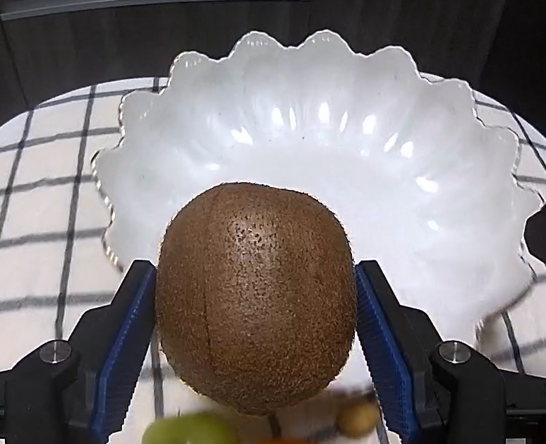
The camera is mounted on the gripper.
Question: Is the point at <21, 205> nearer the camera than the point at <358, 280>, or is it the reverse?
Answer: point at <358, 280>

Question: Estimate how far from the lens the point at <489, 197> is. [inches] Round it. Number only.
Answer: 11

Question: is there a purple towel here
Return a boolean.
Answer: false

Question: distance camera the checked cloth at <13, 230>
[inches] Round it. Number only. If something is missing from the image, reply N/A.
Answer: 11

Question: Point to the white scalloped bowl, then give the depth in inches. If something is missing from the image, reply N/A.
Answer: <330, 131>, 14 inches

